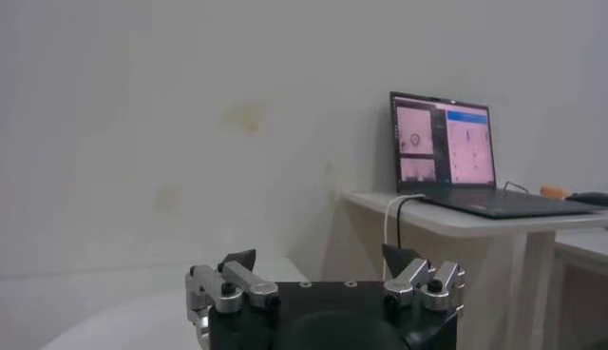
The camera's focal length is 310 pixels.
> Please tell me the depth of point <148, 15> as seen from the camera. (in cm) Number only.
61.2
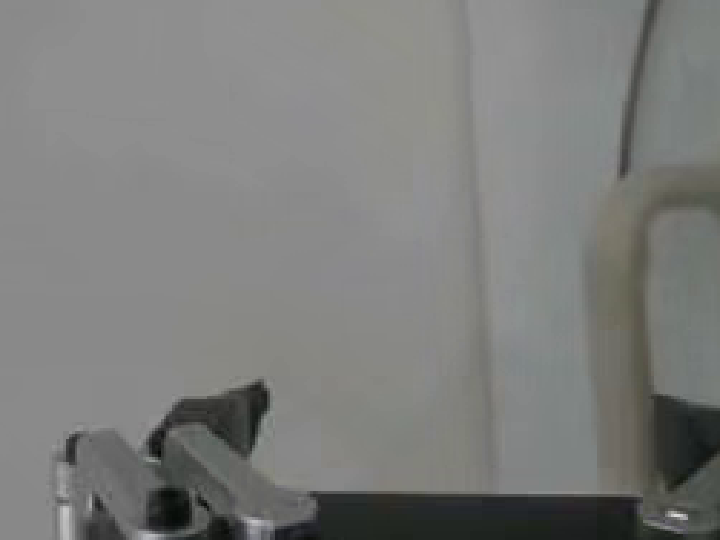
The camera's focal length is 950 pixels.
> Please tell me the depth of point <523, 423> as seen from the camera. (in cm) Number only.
49.5
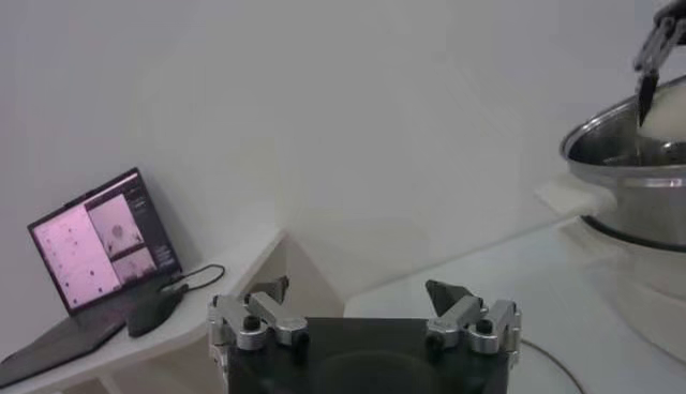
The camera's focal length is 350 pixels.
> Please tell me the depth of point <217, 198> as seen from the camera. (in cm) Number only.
77.5
